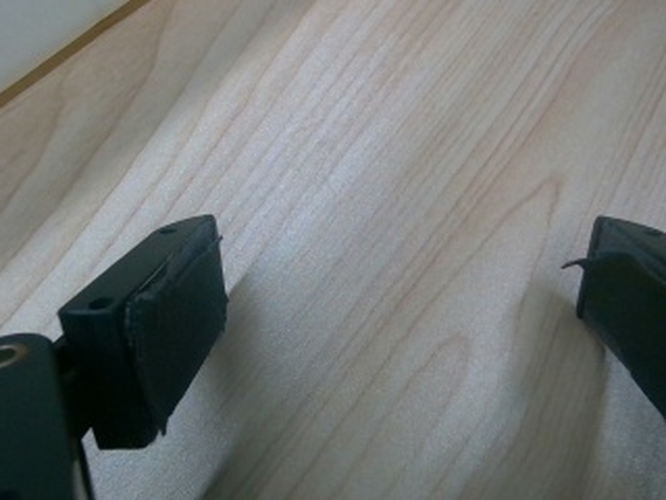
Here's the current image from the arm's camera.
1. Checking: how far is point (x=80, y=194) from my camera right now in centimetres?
11.8
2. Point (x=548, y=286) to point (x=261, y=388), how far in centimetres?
6.7
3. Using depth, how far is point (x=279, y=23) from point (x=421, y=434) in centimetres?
12.3
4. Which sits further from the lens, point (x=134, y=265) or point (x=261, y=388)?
point (x=261, y=388)
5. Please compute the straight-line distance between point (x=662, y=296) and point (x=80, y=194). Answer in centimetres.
12.5
